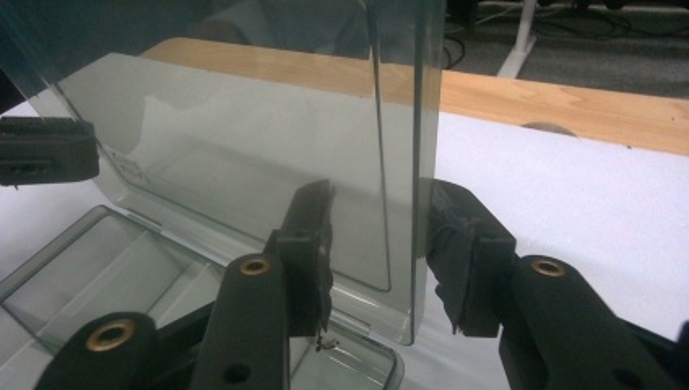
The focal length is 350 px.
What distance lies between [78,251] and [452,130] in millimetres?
257

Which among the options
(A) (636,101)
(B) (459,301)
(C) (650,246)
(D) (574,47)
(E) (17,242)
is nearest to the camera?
(B) (459,301)

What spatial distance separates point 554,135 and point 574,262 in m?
0.104

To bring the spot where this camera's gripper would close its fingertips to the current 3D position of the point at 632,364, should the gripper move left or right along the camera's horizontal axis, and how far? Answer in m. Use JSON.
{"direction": "right", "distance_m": 0.031}

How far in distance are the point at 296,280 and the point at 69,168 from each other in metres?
0.166

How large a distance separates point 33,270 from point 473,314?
8.77 inches

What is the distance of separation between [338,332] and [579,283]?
0.088 meters

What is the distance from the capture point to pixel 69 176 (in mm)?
179

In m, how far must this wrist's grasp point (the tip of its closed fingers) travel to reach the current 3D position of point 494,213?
0.128

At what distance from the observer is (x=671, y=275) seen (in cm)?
17.0

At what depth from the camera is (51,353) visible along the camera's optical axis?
6.24 inches

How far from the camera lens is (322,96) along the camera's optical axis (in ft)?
0.266

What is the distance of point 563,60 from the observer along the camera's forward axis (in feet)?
4.540

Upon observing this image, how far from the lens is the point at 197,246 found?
18.7 centimetres

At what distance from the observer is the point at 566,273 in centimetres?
6.8

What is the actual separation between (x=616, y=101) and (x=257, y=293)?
13.51 inches

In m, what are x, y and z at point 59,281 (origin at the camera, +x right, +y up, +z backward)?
(-0.161, -0.050, -0.199)

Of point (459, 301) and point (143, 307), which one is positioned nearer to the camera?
point (459, 301)

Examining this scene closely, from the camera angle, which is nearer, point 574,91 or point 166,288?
point 166,288

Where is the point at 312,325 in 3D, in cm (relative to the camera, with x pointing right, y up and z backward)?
(-0.7, -2.9, -7.9)

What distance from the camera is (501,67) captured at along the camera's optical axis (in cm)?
143.3

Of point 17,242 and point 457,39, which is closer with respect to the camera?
point 17,242

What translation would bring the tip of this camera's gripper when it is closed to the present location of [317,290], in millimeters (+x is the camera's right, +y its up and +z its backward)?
(-15, -14, 36)

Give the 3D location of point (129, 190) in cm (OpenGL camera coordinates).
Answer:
(-13.0, 0.2, -21.2)

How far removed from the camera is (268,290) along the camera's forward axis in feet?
0.208

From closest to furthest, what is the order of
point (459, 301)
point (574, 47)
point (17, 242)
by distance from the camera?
point (459, 301)
point (17, 242)
point (574, 47)

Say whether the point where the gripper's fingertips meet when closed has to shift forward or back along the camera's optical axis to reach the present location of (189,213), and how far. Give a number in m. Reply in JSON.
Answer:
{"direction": "forward", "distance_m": 0.081}
